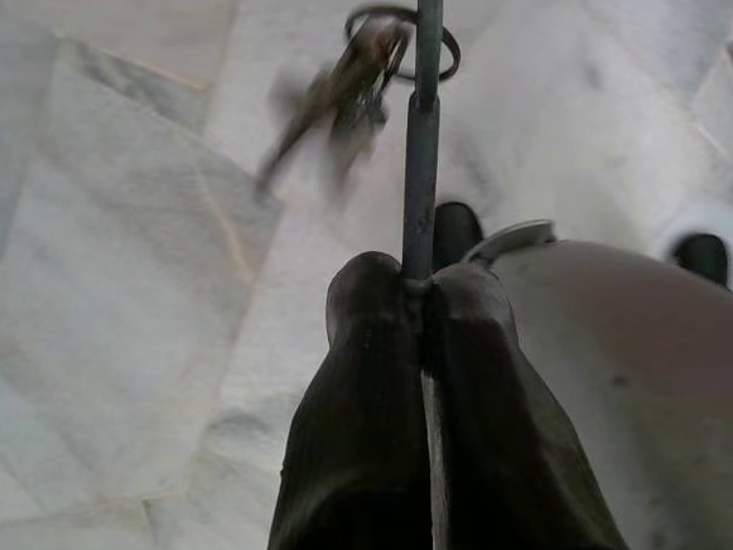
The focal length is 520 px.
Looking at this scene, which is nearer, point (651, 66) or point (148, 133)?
point (651, 66)

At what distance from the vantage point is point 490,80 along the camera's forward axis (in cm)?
60.4

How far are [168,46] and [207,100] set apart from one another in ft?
0.277

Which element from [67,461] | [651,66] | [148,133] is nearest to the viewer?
[651,66]

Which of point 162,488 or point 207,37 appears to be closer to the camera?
point 207,37

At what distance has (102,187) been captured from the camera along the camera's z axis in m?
0.700

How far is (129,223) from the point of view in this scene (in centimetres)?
70.2

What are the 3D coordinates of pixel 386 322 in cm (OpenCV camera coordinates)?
(0.3, 0.7, 7.6)

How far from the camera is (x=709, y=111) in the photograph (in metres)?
0.578

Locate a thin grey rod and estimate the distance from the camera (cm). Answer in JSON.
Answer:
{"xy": [418, 167], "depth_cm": 8.9}

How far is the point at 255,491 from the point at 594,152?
641 mm

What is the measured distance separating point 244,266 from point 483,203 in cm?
31.9

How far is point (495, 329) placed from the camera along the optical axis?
2.96 inches

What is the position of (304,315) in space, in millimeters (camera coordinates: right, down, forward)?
(-81, 53, 684)

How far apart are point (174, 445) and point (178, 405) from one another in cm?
6.4

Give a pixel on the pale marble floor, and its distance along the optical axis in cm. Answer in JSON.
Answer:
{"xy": [121, 281], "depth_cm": 71.9}

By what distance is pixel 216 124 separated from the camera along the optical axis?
0.661 m

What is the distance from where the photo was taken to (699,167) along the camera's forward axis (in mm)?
588

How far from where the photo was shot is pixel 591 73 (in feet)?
1.932
